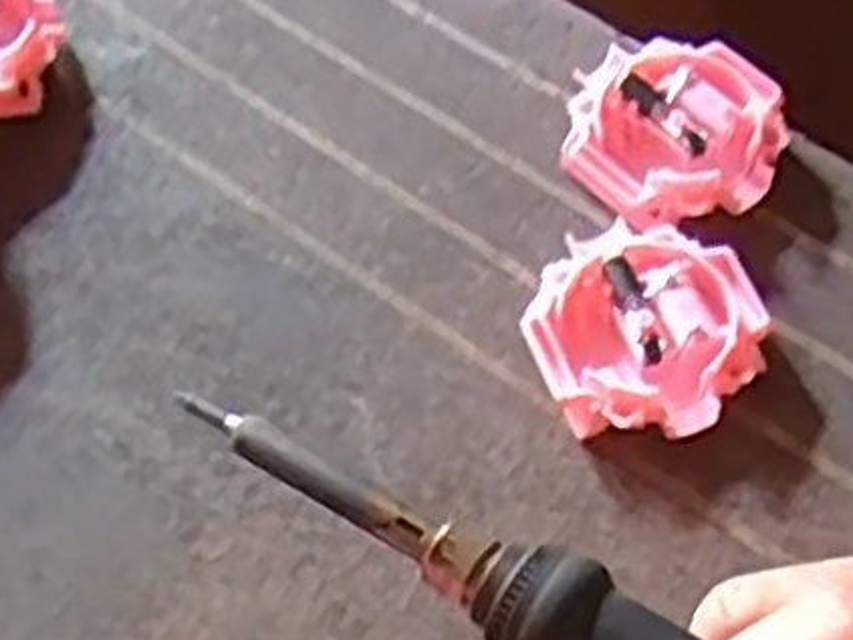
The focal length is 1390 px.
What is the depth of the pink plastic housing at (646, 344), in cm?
32.2
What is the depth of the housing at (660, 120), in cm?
34.9
